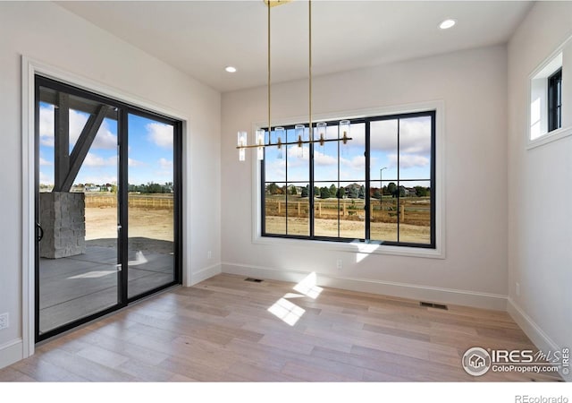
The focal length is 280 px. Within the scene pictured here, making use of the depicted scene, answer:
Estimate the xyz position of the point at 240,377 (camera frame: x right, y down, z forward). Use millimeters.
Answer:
(-337, 1310, 2107)

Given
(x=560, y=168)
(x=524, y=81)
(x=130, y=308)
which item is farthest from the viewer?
(x=130, y=308)

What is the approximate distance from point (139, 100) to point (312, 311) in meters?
3.24

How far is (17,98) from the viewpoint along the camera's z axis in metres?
2.31

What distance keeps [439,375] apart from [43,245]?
140 inches

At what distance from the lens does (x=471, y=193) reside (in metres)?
3.38

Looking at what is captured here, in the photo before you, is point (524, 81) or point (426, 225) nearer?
point (524, 81)

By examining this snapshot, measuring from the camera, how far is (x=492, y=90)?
10.7 ft

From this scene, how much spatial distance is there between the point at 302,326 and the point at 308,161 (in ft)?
7.87

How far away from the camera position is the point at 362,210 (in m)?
4.07

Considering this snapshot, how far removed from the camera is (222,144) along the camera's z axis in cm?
481

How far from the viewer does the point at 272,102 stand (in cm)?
445

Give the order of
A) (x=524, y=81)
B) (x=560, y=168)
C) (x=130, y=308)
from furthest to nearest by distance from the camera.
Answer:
(x=130, y=308) > (x=524, y=81) > (x=560, y=168)

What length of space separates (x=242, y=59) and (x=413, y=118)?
2378mm

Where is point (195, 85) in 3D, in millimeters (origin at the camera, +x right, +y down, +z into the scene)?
(-1371, -1749, 4270)

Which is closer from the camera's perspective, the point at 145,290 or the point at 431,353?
the point at 431,353

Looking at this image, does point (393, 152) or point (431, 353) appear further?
point (393, 152)

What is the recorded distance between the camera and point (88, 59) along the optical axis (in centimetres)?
286

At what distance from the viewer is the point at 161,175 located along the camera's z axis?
3.94 metres

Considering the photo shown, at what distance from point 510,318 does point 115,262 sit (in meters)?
4.49

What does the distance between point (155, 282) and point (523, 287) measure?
4336 millimetres

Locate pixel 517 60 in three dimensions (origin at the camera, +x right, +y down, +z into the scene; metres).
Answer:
(2.41, -1.46, 2.94)

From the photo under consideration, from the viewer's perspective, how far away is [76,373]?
2127 mm
